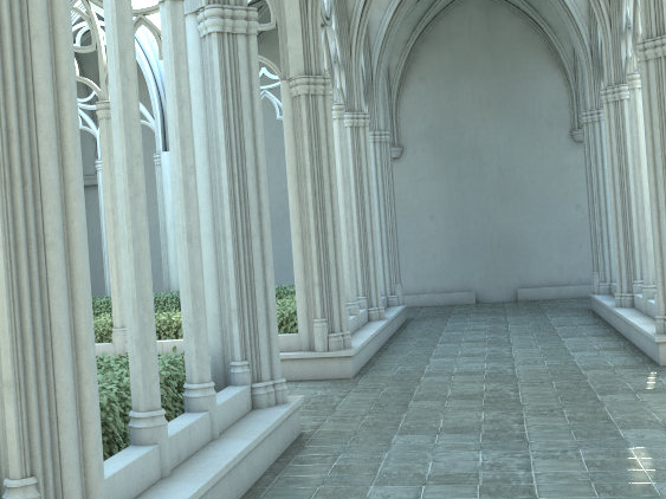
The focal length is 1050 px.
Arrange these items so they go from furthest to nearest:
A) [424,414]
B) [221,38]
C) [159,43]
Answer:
[159,43], [424,414], [221,38]

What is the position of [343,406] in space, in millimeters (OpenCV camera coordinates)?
(112, 1735, 11700)

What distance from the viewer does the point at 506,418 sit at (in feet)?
34.2

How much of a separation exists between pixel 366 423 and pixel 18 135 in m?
6.22

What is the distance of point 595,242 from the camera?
21720 millimetres

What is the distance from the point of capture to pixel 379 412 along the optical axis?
440 inches

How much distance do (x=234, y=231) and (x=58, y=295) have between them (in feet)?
14.6

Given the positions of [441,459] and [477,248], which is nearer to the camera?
[441,459]

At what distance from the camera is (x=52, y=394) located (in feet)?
16.8

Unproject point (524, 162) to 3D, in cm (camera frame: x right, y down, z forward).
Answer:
(468, -214, 2641)

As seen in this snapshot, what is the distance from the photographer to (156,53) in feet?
78.8

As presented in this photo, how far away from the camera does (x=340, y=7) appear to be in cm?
1843

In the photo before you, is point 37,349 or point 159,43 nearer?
point 37,349

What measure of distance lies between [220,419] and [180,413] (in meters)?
0.52

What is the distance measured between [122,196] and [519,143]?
20529mm

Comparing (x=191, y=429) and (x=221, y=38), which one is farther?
(x=221, y=38)

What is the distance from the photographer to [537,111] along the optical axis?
2634 cm

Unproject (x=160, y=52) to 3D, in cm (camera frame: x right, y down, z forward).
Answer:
(-245, -280, 1473)

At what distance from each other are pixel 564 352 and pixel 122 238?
975 cm

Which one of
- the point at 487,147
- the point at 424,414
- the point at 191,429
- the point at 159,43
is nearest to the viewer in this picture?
the point at 191,429

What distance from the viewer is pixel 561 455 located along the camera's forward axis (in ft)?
28.2

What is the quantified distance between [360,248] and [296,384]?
5.42m

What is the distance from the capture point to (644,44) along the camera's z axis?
44.9 feet
